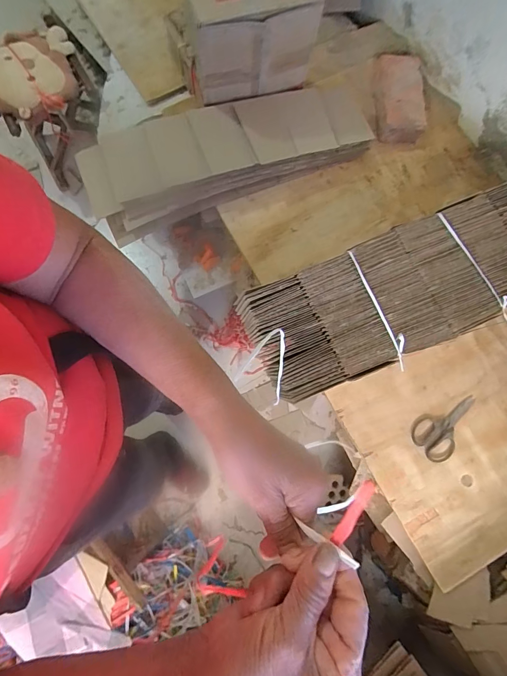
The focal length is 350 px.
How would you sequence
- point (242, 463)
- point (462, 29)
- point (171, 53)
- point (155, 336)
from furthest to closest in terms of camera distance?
point (171, 53) → point (462, 29) → point (155, 336) → point (242, 463)

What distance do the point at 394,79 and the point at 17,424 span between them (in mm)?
1228

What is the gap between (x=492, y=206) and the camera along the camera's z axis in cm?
76.6

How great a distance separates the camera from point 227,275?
1.057 m

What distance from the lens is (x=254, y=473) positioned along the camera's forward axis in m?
0.239

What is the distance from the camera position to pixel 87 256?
0.302m

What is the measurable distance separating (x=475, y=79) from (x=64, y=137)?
4.276ft

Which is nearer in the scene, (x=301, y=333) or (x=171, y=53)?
(x=301, y=333)

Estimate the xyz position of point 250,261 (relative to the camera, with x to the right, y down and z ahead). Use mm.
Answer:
(-8, -207, 958)

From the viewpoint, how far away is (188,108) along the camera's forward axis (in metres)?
0.957

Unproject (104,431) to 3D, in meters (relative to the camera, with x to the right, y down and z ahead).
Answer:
(-0.131, 0.082, 0.312)

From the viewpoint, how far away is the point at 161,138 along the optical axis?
98.4 cm

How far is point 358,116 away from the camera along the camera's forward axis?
3.428ft

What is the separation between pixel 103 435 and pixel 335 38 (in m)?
1.273

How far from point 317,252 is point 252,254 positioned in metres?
0.174

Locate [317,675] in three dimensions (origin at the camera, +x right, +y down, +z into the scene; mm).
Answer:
(35, 186, 196)

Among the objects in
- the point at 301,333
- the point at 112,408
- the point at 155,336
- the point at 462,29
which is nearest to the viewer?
the point at 155,336

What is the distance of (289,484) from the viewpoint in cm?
23.9

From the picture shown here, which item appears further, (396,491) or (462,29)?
(462,29)

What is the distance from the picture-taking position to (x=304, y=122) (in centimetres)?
107.6

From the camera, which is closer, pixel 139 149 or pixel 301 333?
pixel 301 333

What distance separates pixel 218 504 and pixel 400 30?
1.570m

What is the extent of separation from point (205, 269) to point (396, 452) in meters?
0.718
